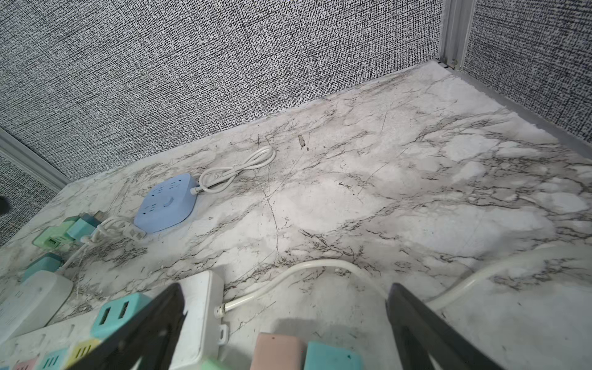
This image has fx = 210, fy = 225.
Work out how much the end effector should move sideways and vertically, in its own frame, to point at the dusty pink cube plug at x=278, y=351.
Left 9 millimetres; down 103 millimetres
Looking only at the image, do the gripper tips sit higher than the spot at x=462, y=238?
No
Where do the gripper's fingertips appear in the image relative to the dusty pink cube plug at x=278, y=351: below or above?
Above
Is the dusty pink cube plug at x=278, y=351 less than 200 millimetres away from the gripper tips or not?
Yes
